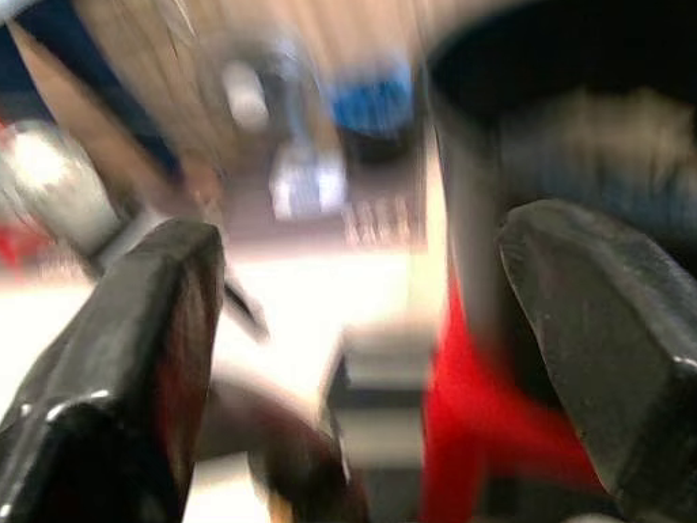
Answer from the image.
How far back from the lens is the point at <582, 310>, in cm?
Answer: 7.6
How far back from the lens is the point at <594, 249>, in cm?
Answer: 7.3
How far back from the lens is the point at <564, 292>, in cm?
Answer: 8.0
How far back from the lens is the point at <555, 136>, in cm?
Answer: 48.5
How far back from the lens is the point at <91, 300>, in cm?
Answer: 6.6
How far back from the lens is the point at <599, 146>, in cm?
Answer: 47.2
